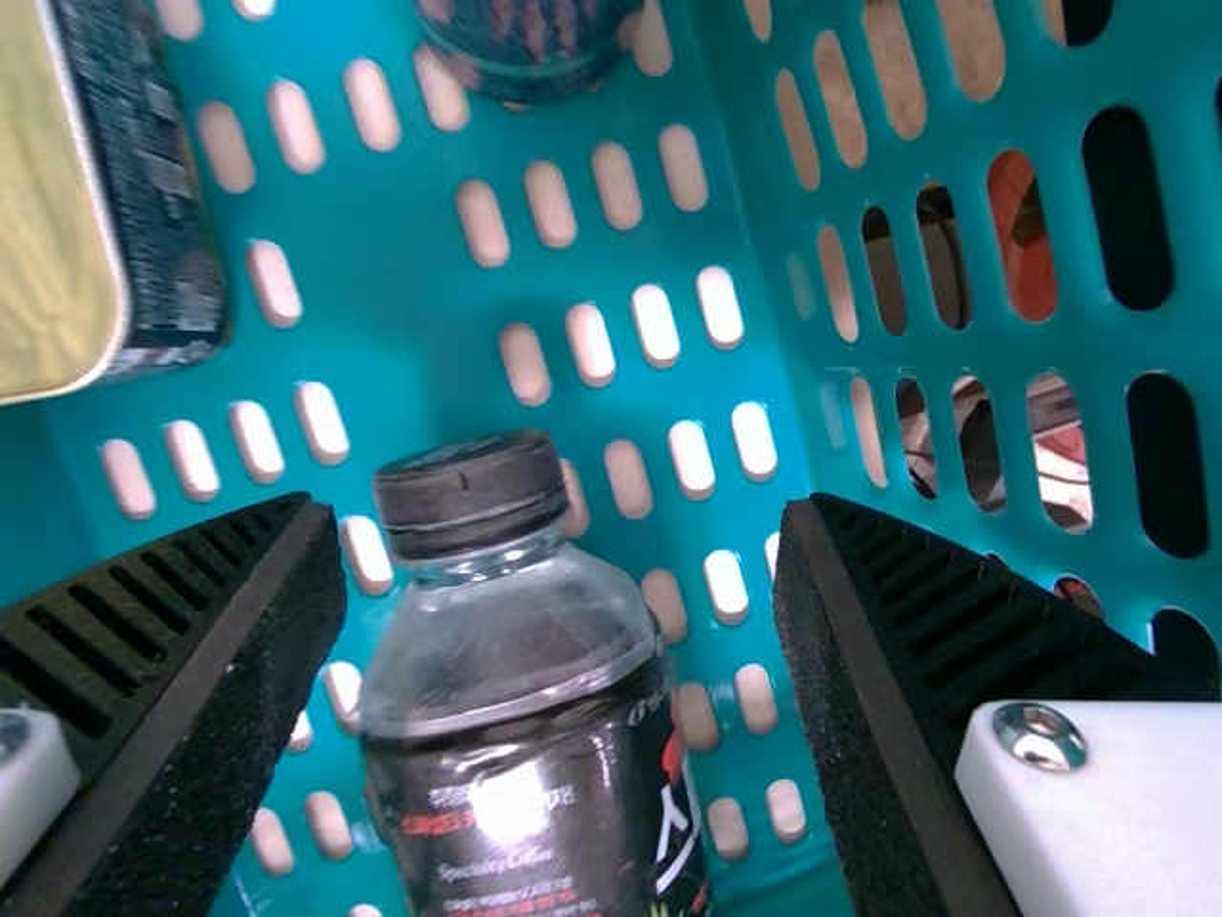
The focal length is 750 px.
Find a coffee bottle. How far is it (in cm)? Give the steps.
Location: (526, 767)
Endpoints: (359, 728), (663, 662)
Size in the image = √((663 − 359)² + (728 − 662)²) = 311 px
Actual size ≈ 6.2 cm
Depth = focal length × actual size / size in the image = 750 × 6.2 / 311 = 15.0 cm
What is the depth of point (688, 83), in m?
0.191
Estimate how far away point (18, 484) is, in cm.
18.0
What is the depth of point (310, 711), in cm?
20.8
